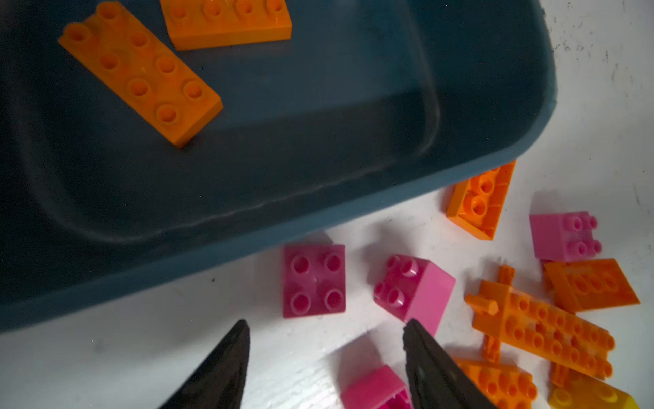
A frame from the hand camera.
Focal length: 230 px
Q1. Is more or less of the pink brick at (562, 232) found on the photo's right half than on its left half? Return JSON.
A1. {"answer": "more"}

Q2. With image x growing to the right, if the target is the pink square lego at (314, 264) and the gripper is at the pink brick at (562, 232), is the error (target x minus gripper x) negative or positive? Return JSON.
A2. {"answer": "negative"}

